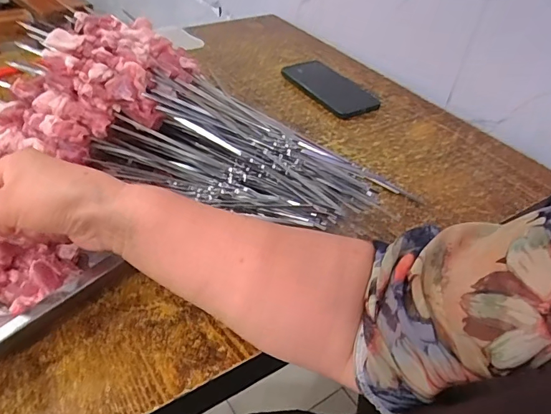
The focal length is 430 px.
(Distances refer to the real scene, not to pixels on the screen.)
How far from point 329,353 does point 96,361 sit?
175 mm

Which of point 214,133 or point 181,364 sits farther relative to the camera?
point 214,133

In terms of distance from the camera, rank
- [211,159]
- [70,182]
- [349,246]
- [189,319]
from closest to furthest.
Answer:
1. [70,182]
2. [349,246]
3. [189,319]
4. [211,159]

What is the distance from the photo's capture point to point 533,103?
1.838 ft

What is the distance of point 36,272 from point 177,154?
159 millimetres

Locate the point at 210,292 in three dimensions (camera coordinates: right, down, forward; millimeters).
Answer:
(-46, 60, 303)

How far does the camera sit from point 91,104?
0.420 metres

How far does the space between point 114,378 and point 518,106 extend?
581 millimetres

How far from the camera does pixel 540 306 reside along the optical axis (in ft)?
0.701

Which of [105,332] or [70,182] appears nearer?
[70,182]

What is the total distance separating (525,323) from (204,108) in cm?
32.1

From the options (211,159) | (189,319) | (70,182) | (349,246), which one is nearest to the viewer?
(70,182)

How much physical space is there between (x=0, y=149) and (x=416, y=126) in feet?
1.679

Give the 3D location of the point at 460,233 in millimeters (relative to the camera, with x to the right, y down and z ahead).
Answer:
(123, 18, 285)

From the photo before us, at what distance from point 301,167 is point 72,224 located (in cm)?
20.7

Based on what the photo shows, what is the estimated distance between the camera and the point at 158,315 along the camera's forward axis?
1.174 ft

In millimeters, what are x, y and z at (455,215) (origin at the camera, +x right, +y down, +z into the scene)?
(199, 9, 474)

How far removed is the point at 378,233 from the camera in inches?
17.60

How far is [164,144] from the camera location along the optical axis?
0.418m

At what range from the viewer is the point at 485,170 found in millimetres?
541

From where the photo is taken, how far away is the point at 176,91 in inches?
16.79

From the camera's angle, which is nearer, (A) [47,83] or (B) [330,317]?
(B) [330,317]

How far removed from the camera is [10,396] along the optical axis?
304 mm
